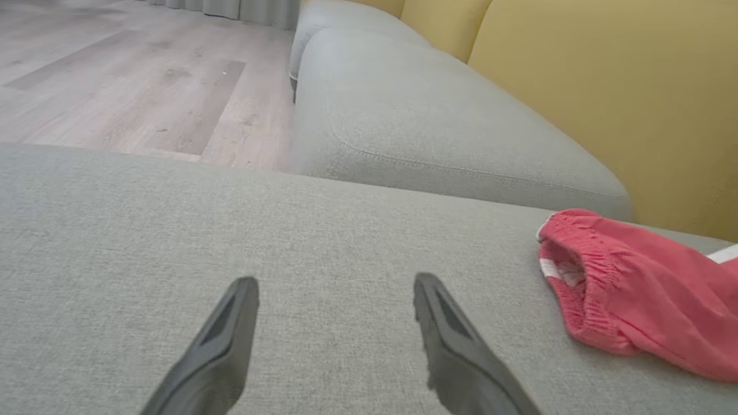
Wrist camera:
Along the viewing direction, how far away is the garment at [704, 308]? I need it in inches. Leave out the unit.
10
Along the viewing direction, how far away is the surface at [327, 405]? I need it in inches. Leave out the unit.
7
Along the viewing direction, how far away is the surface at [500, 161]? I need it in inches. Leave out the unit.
26
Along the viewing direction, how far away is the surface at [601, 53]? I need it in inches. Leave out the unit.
37
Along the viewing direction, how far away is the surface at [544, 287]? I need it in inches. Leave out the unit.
12
